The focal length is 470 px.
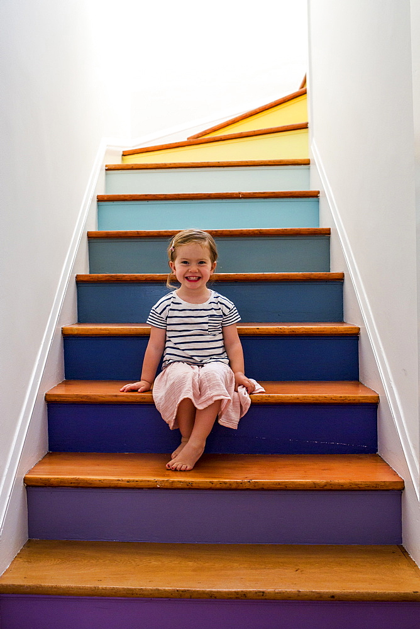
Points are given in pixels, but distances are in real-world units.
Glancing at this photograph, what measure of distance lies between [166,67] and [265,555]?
11.7 feet

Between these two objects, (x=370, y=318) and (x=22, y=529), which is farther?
(x=370, y=318)

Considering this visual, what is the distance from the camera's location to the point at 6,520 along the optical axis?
3.59 feet

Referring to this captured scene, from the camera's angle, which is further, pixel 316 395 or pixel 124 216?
pixel 124 216

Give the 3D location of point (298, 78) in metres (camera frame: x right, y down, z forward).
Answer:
(0.66, -1.77, 3.55)

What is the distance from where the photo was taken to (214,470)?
123cm

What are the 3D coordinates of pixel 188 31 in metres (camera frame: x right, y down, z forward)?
(-0.17, -2.17, 3.63)

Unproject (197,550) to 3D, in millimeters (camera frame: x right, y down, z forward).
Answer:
(-30, 572, 1148)

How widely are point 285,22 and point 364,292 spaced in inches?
116

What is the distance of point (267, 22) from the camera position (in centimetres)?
355

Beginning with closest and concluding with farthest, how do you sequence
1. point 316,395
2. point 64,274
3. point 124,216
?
point 316,395
point 64,274
point 124,216

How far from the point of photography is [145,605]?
3.35 ft

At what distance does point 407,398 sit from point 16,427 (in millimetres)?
963

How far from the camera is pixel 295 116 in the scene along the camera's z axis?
10.2 feet

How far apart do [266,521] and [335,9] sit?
1848mm

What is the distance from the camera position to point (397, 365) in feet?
3.93

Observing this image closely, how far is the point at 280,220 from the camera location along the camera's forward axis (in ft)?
6.95

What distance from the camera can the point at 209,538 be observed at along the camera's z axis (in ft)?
3.88

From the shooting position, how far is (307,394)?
1344 mm

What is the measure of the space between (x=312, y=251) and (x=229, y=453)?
93 cm

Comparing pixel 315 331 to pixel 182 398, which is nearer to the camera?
pixel 182 398

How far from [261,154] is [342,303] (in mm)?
1320

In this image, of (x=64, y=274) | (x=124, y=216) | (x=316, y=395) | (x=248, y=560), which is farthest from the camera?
(x=124, y=216)
